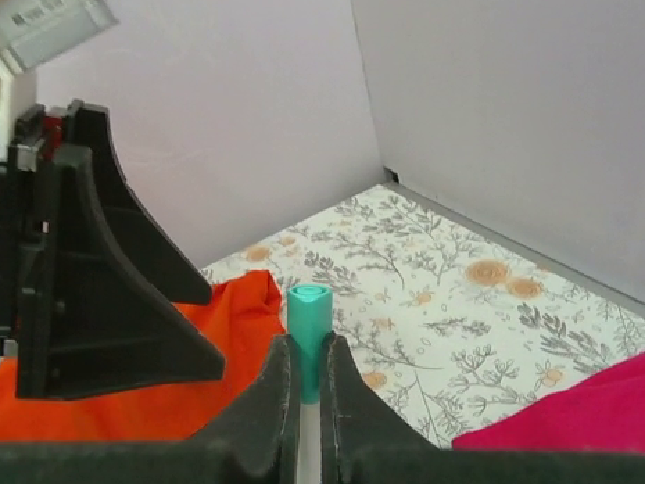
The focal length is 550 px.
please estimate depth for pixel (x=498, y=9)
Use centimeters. 47.3 centimeters
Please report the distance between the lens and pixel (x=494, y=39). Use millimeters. 491 millimeters
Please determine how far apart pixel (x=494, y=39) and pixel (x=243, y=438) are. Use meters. 0.490 meters
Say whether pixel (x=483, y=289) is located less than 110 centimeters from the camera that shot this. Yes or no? yes
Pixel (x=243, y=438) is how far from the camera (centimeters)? 7.8 centimeters
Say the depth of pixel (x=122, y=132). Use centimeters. 57.6 centimeters
